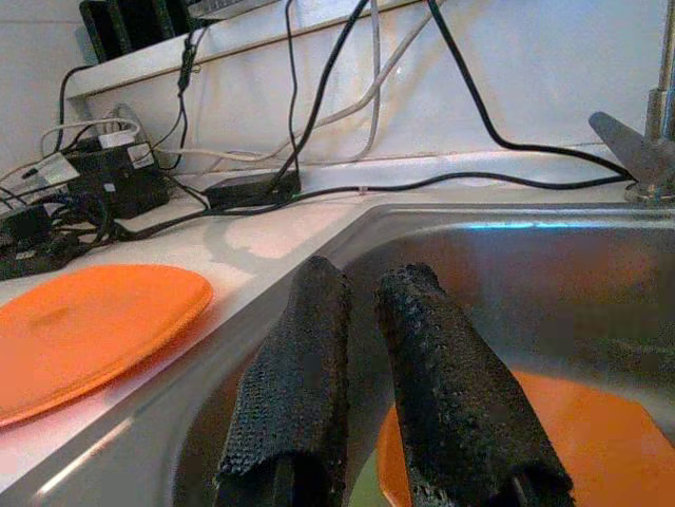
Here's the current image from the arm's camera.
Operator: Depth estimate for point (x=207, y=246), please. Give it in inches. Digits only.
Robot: 18.6
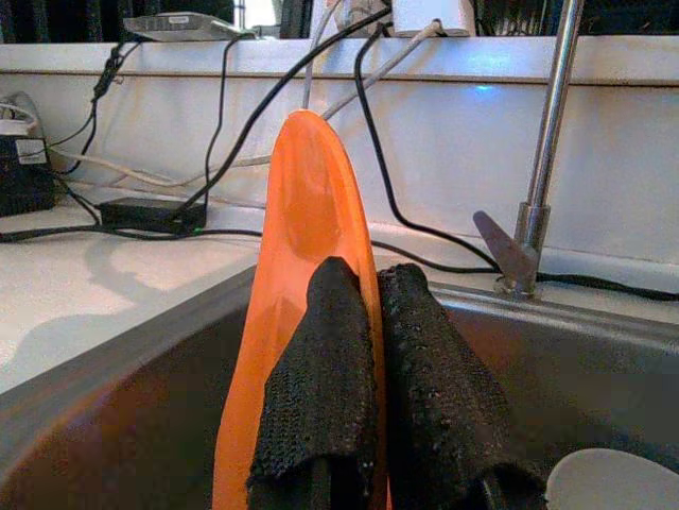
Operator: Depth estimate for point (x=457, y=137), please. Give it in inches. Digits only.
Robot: 17.5
